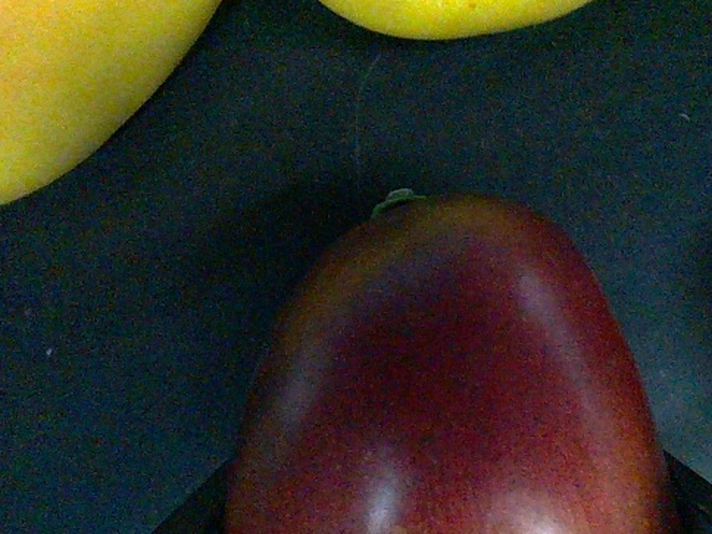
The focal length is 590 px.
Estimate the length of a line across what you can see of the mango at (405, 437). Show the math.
Physical span ≈ 5.6 cm
Opposite edges: (240, 437), (656, 437)
Span in pixels = 656 − 240 = 416 px
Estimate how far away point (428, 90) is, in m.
0.125
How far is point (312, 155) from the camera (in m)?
0.129
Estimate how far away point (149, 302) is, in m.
0.135
